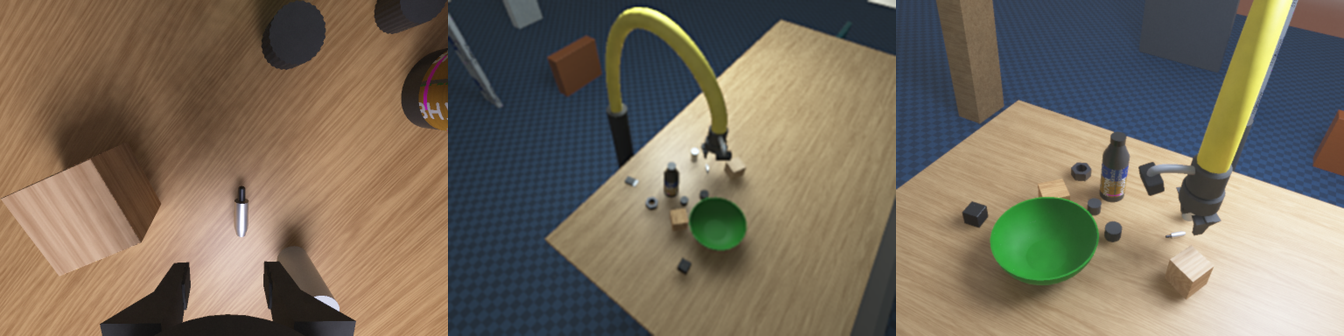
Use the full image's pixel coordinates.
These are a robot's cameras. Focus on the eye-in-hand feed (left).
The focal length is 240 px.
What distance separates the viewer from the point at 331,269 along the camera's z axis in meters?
0.202

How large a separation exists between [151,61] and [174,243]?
135 millimetres

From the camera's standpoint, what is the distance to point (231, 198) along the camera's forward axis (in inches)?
7.12

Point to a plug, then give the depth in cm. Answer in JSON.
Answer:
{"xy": [240, 213], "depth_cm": 17.2}

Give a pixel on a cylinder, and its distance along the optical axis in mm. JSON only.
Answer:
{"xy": [305, 275], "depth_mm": 162}

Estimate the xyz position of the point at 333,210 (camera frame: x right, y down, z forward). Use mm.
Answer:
(87, 34, 187)

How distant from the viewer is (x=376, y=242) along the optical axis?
0.197 m

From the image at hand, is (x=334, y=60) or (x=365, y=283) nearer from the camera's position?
(x=334, y=60)

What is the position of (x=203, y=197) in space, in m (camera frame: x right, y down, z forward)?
(-0.016, 0.022, 0.179)

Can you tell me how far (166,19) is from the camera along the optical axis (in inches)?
5.76

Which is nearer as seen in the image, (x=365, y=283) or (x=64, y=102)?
(x=64, y=102)

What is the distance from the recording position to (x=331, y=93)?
0.162 meters

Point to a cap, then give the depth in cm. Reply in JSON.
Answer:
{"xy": [293, 35], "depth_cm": 13.1}

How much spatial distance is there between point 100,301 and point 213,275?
3.96 inches

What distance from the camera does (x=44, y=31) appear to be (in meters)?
0.145

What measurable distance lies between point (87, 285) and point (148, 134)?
0.461 feet

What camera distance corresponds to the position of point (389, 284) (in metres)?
0.209

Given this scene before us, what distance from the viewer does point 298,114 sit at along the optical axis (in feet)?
0.542

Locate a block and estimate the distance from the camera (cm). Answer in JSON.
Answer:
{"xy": [87, 209], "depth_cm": 12.3}

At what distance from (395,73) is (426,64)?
0.054 feet

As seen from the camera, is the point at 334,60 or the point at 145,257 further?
the point at 145,257
